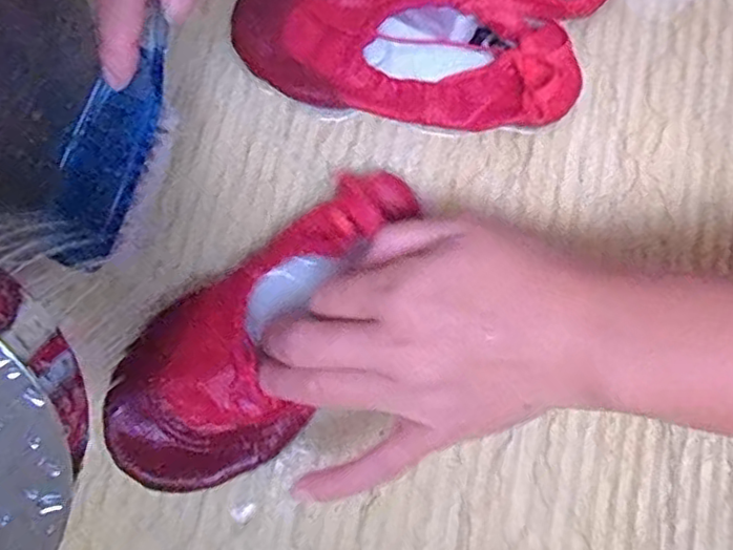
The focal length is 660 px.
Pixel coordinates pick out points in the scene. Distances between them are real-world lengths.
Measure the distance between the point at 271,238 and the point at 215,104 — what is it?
80 millimetres

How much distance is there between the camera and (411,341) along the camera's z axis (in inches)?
9.42

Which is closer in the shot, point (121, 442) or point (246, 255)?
point (121, 442)

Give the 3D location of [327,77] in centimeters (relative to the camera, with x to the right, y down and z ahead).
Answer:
(-2.0, -9.9, 33.1)

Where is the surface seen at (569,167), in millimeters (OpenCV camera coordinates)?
(102, -54, 334)

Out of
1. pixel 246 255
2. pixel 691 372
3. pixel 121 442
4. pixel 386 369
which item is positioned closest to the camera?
pixel 691 372

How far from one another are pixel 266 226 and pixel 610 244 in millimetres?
168

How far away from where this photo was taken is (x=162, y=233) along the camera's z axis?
1.058 feet

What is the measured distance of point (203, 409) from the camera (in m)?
0.28

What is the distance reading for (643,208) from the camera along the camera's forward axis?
0.33 m

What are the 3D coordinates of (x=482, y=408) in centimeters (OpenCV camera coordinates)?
(4.3, 5.0, 24.9)

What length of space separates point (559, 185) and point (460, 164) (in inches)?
1.97

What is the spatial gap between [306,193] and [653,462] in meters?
0.20

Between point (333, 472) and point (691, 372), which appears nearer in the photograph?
point (691, 372)

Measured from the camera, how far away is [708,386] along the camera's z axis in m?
0.21

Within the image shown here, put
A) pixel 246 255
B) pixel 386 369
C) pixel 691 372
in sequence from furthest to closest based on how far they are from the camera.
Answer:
pixel 246 255
pixel 386 369
pixel 691 372

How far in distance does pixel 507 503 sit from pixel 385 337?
0.11 meters

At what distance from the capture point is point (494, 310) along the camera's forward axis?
0.24 meters

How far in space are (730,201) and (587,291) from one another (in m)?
0.14

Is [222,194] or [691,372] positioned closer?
[691,372]

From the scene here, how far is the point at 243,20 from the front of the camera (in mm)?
342

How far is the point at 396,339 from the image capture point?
24.2 centimetres

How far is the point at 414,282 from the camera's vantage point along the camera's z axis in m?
0.24
